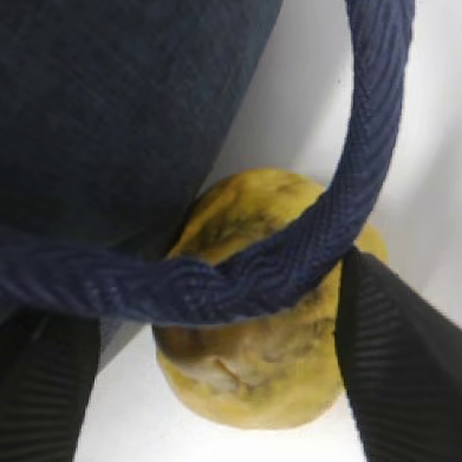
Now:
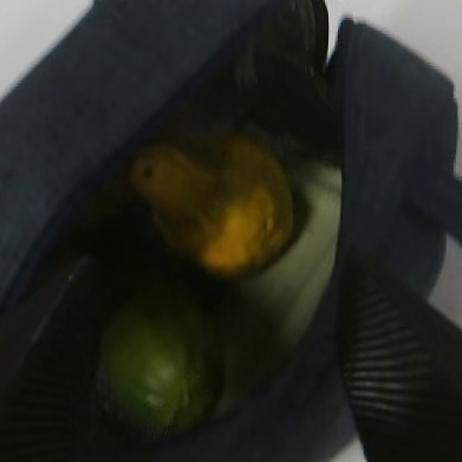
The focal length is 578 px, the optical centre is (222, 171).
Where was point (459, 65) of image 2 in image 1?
out of view
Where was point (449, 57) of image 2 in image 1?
out of view
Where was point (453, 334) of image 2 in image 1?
on the gripper
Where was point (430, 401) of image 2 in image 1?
on the gripper
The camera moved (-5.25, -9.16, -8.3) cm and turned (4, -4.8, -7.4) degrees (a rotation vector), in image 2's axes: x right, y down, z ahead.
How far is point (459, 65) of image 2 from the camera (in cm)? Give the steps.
Same point in image 1: out of view, so can't triangulate
Estimated depth ~ 37.8 cm
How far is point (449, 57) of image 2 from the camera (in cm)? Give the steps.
Same point in image 1: out of view, so can't triangulate
Estimated depth ~ 38.4 cm
